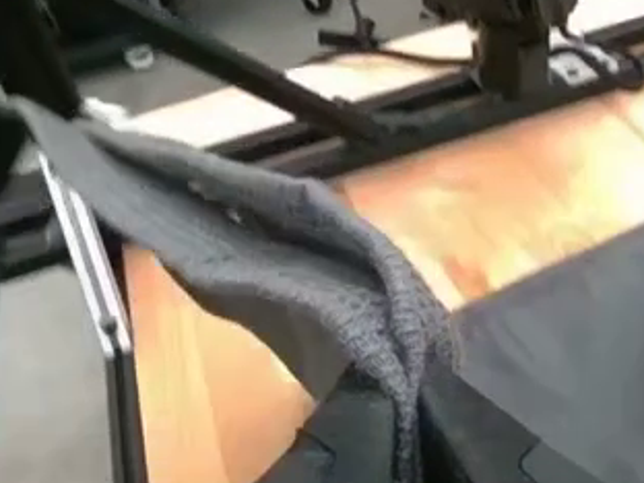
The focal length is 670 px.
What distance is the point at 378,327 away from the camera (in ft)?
0.336

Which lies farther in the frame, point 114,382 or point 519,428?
point 114,382

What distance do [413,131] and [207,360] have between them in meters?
0.254

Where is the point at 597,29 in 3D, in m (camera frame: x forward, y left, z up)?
(0.627, -0.259, 0.198)

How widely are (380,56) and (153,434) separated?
437 mm

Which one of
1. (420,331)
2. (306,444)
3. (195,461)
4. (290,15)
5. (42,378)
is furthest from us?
(290,15)

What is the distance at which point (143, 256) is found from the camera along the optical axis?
53.3 centimetres

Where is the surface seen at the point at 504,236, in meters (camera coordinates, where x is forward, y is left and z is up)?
(0.485, -0.133, 0.003)

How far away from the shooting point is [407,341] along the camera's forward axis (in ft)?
0.319

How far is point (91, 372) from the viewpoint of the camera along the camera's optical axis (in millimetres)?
458

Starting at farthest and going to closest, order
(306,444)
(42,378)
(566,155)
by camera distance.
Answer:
(566,155) > (42,378) > (306,444)

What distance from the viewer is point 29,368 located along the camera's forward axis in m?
0.469

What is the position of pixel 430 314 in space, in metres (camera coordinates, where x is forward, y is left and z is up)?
(0.106, -0.017, -0.012)

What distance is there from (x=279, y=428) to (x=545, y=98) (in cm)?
36.5

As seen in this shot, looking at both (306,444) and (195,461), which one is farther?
(195,461)

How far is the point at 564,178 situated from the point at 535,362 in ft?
0.593

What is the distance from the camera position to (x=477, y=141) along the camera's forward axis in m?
0.572

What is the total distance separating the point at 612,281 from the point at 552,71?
0.753ft

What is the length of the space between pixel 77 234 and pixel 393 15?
7.191ft

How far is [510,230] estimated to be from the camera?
48.9cm

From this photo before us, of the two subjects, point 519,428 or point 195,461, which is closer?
point 519,428

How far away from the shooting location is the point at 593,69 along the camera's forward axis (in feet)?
1.893

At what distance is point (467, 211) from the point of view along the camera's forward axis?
51.0 cm
